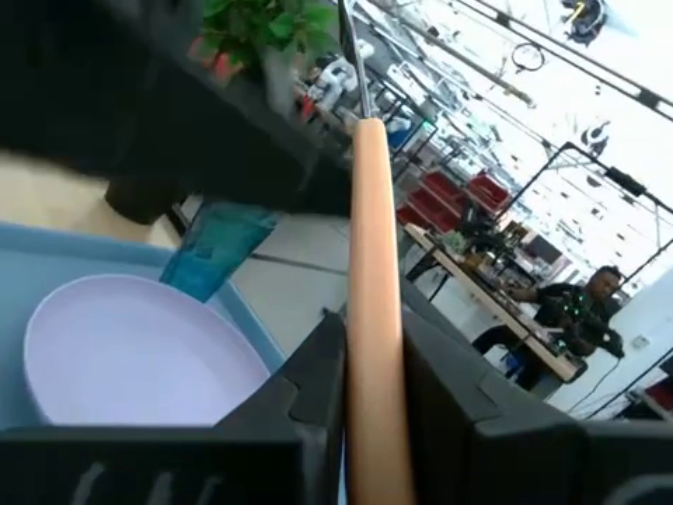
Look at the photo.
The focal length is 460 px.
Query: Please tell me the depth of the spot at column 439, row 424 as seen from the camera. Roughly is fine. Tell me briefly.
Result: The camera is 7 cm from the spot at column 439, row 424.
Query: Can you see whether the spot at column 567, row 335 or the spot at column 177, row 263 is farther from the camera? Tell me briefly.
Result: The spot at column 567, row 335 is deeper.
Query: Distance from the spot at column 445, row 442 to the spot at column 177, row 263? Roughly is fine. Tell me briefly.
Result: Roughly 50 cm.
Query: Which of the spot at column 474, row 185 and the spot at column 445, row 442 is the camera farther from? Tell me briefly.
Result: The spot at column 474, row 185 is deeper.
